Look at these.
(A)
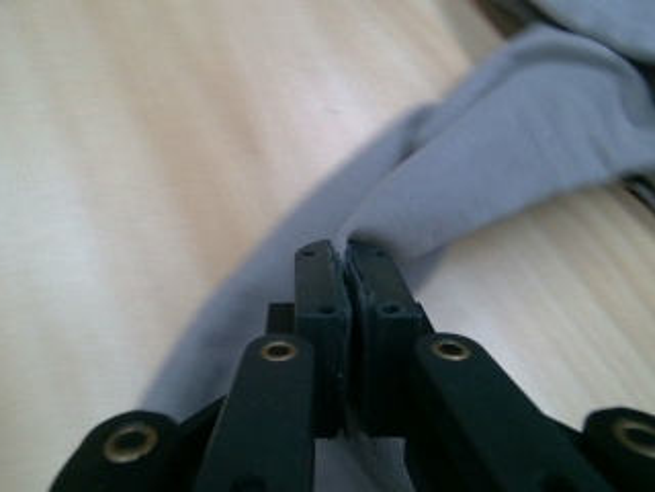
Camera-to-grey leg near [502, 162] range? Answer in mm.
Around 179 millimeters.

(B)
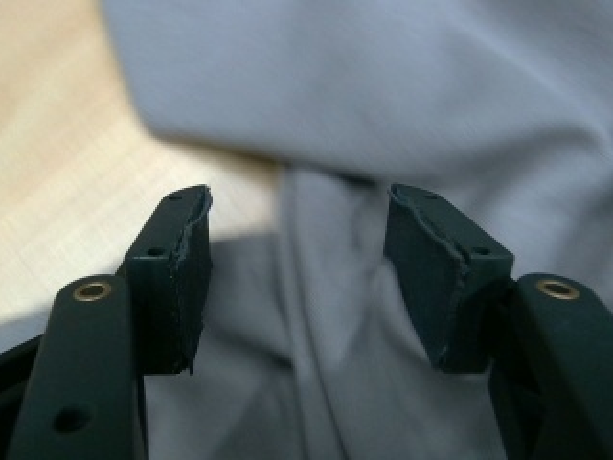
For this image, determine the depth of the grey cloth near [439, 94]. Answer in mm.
Around 113 millimeters.

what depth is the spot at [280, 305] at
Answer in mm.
Around 96 millimeters.

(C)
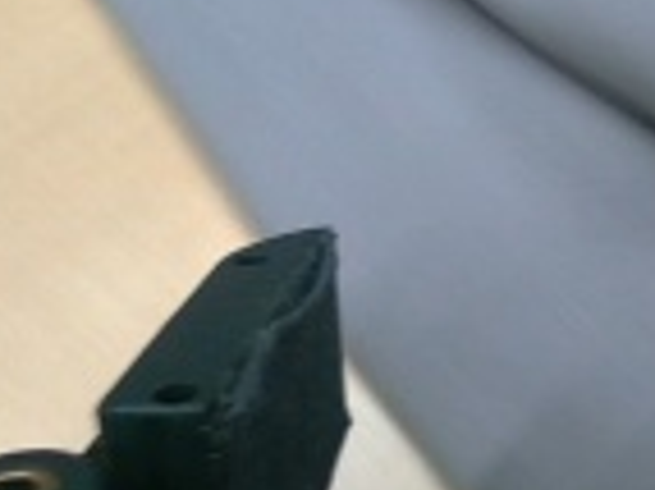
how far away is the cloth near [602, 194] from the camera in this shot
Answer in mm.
Around 136 millimeters.

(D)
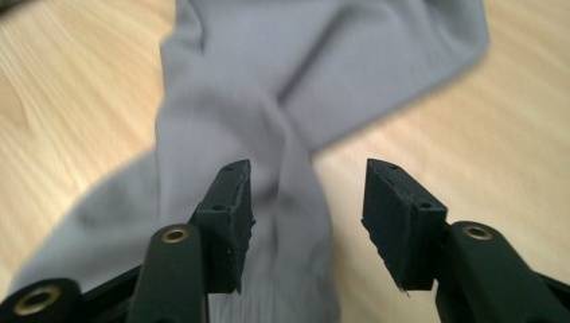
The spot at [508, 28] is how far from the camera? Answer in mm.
Around 190 millimeters.

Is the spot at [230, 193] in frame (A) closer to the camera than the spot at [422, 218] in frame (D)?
Nope.

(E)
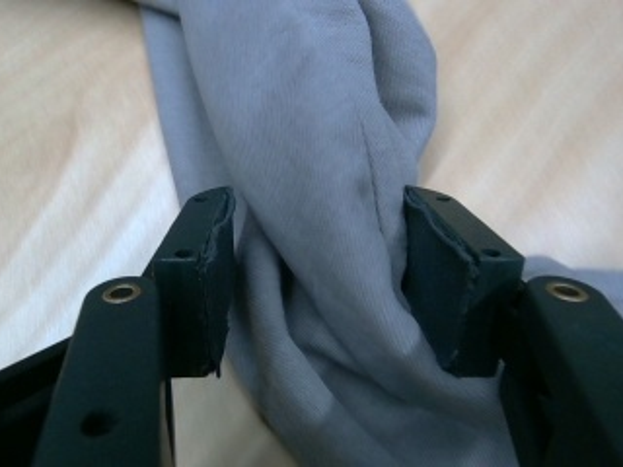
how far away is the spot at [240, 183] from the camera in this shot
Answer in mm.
Around 101 millimeters.

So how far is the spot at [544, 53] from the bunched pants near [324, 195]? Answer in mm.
Around 98 millimeters.

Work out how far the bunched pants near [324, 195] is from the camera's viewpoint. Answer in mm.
Around 97 millimeters.

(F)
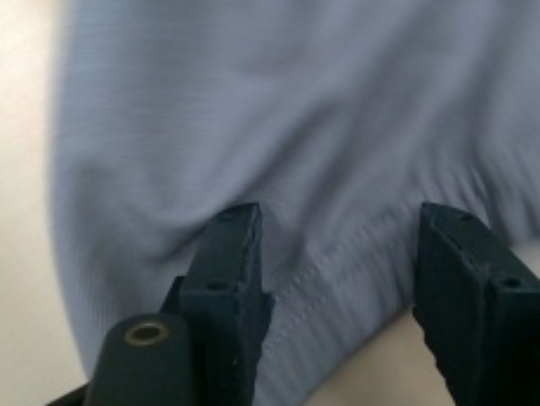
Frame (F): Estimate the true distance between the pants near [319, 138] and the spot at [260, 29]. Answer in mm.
Around 26 millimeters.

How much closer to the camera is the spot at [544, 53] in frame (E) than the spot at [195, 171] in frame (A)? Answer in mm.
31 millimeters.

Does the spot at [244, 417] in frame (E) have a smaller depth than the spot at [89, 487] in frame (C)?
Nope.

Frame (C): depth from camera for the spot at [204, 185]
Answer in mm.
Around 161 millimeters.

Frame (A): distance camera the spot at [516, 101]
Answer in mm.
Around 186 millimeters.

